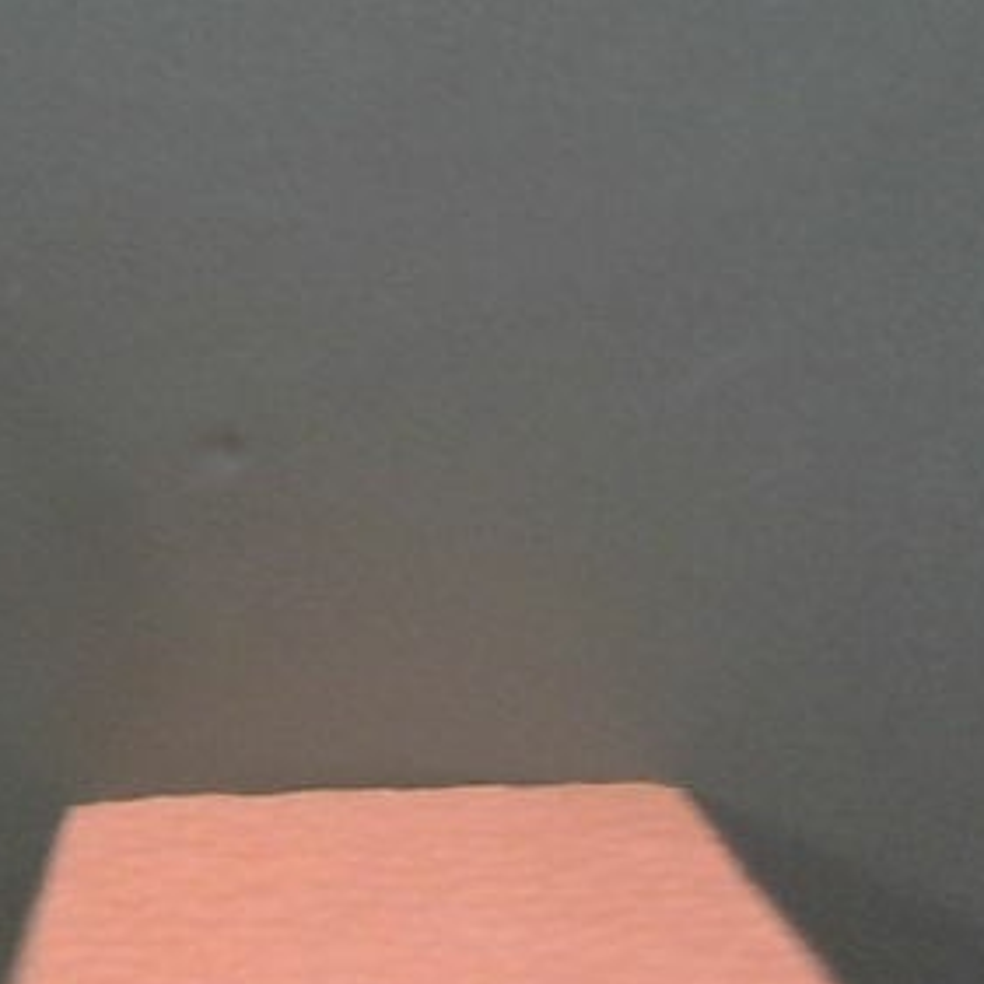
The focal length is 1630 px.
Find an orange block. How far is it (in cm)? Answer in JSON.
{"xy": [463, 947], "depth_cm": 11.9}
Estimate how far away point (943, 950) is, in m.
0.16
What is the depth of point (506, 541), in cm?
16.1
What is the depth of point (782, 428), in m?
0.16
